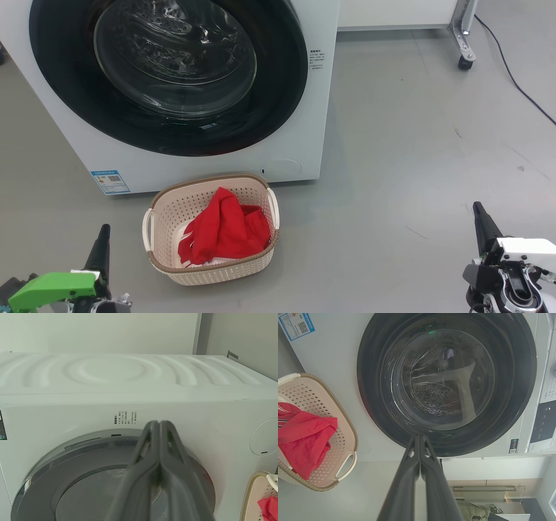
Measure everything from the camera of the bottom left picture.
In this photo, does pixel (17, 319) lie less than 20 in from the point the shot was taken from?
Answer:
nope
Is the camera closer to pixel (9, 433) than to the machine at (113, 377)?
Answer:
yep
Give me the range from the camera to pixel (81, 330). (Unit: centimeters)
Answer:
71.7
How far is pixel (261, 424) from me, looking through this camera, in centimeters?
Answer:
40.1
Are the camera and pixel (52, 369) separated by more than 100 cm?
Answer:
nope
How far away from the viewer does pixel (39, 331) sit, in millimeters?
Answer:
705
